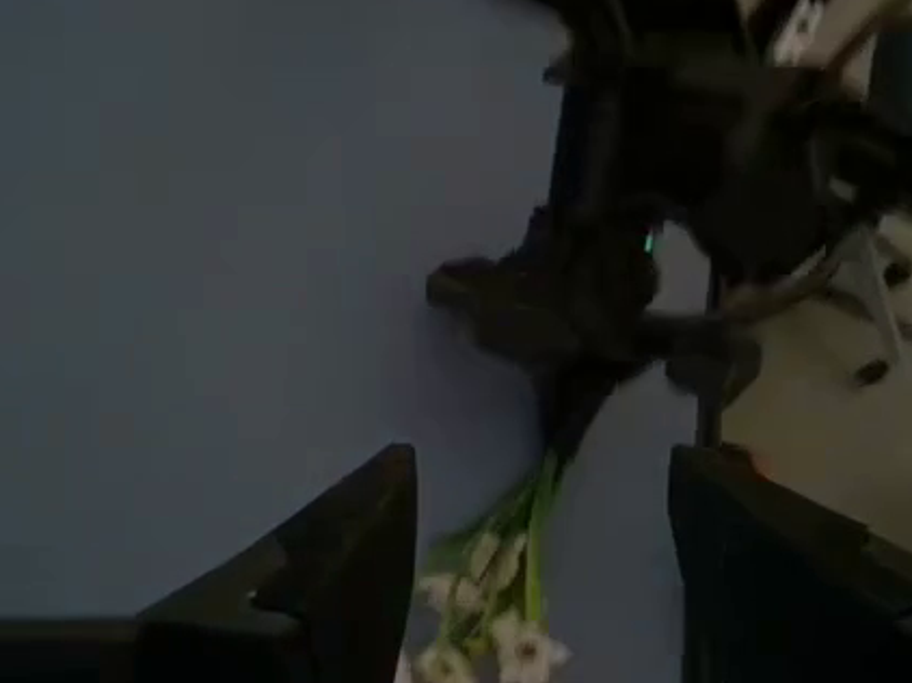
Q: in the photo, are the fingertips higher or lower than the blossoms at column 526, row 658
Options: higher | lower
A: higher
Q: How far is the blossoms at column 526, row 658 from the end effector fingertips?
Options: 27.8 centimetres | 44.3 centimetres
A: 27.8 centimetres
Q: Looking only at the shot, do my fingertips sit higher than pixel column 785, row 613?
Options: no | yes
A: yes
